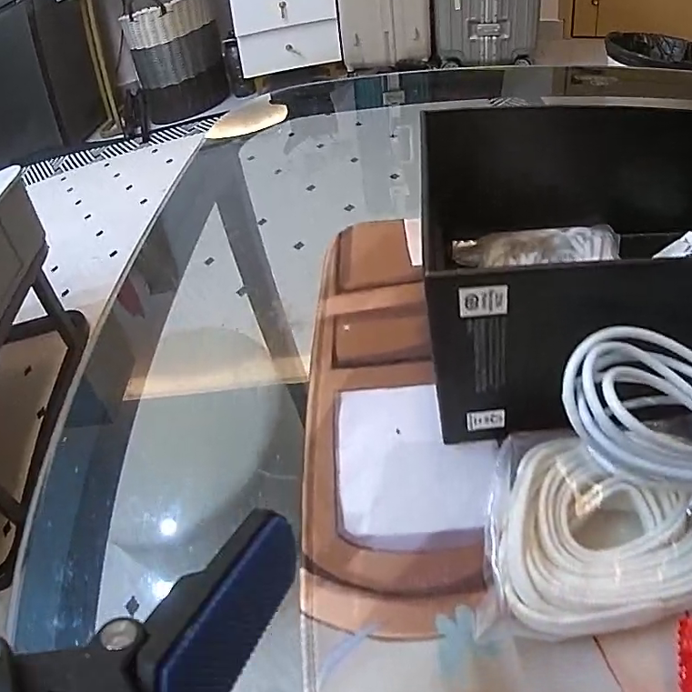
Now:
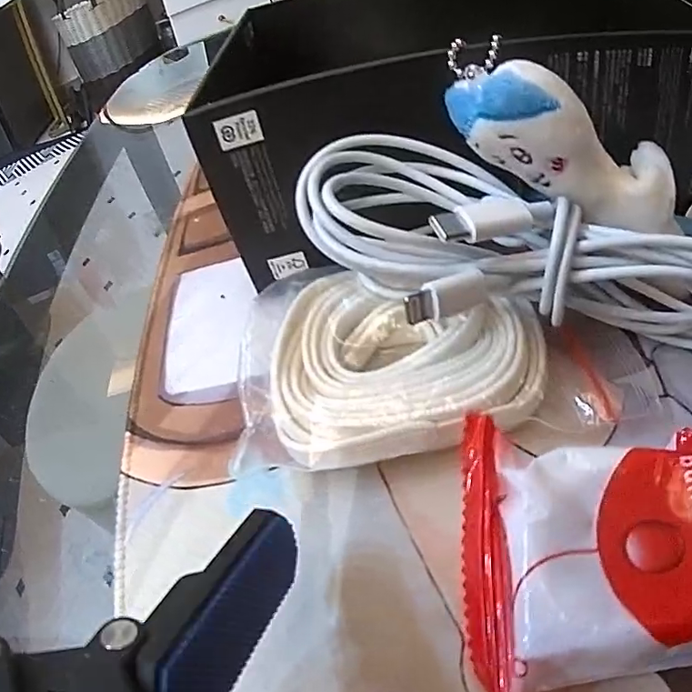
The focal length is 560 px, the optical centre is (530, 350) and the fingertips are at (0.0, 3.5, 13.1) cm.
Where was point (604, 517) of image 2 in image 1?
out of view
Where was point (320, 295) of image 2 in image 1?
[550, 467]
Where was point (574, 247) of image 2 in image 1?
out of view
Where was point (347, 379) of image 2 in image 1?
[584, 557]
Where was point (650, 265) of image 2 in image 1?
out of view
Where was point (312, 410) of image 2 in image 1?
[554, 584]
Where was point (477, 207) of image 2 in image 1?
out of view
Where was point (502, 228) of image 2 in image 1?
out of view
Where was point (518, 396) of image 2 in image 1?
out of view
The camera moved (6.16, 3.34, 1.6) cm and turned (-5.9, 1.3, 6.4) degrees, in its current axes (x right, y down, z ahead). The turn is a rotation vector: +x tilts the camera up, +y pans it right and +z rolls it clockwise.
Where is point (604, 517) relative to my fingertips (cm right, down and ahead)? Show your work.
Same point in image 1: out of view, so can't triangulate
Depth ~ 10.6 cm
Right of the camera ~ 1.5 cm
Down from the camera ~ 3.3 cm
From the fingertips = (right, down, depth) - fingertips = (1.5, 3.3, 10.6) - (0.0, 3.5, 13.1) = (1.5, -0.2, -2.5) cm
Between the fingers? yes
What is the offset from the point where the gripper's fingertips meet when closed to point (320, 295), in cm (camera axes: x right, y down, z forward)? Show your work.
Same point in image 1: (550, 467)
Lens distortion: small
With the camera's turn undone = (550, 467) rotated by (5.9, -1.3, -6.4) degrees = (547, 406)
Shift in x = 547 - 320 = 227 px
Pixels from centre = 547 - 530 = 17 px
Depth = (focal length * move right - pixels from centre * move ahead) / shift = (560 * 6.16 - 17 * 1.6) / 227 = (3449.6 - 27.2) / 227 = 3422.4 / 227 = 15.1 cm
Right of the camera ~ -6.0 cm
Down from the camera ~ -1.6 cm
From the fingertips = (right, down, depth) - fingertips = (-6.0, -1.6, 15.1) - (0.0, 3.5, 13.1) = (-6.0, -5.1, 2.0) cm
Between the fingers? no
